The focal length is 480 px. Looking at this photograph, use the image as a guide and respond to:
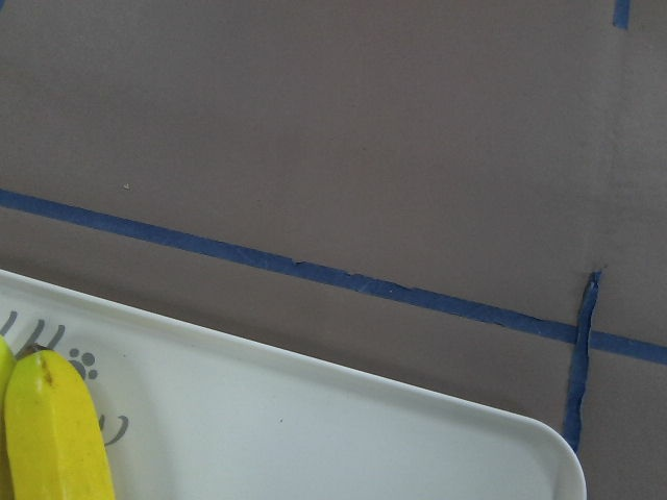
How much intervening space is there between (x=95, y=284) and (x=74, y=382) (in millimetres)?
57

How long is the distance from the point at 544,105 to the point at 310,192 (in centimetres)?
15.6

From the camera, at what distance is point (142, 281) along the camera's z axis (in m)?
0.274

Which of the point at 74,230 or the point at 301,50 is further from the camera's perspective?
the point at 301,50

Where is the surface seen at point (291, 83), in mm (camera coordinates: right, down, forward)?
(-27, -106, 304)

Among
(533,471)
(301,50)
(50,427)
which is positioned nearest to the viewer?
(50,427)

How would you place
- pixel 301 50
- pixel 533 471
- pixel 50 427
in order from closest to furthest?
pixel 50 427
pixel 533 471
pixel 301 50

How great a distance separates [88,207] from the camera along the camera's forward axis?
284 mm

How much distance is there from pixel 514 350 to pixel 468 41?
0.642 ft

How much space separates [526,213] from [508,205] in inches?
0.46

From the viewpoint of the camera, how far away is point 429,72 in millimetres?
306

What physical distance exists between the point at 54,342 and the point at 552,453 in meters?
0.270

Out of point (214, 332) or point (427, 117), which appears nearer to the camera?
point (214, 332)

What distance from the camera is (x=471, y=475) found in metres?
0.248

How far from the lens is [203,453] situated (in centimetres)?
25.1

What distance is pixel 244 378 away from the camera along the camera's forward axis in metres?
0.260

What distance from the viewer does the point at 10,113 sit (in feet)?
0.979

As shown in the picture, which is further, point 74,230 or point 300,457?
point 74,230

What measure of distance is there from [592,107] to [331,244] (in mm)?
184

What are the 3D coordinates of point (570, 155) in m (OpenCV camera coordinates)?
(0.143, -0.059, 0.293)

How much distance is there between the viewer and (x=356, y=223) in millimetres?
283

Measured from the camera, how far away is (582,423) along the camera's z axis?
0.845 ft

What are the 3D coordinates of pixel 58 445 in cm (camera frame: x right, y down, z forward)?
(-12.6, 8.8, 22.1)
